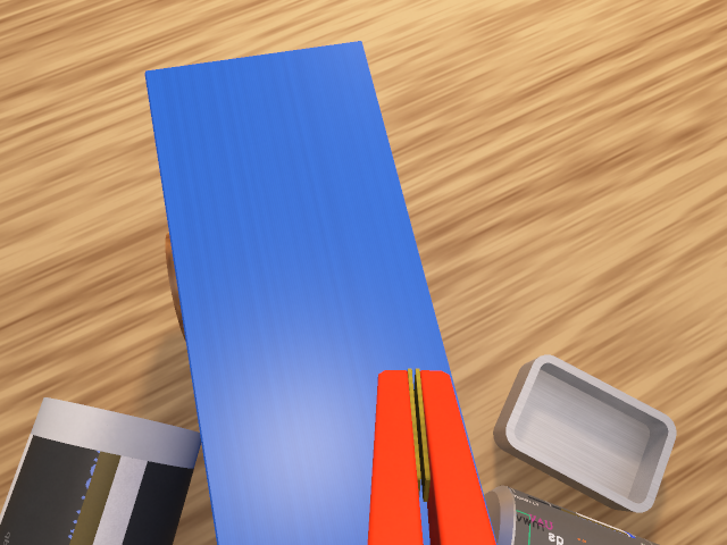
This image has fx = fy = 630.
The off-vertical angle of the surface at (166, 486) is 32 degrees.
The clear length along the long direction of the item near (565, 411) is 6.9 centimetres.
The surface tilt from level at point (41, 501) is 19 degrees.
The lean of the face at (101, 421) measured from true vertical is 89 degrees.
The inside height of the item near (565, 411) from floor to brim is 1.7 centimetres.
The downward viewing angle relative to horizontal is 72 degrees.
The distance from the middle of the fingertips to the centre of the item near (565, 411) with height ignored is 11.6 centimetres.
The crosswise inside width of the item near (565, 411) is 4.2 centimetres.
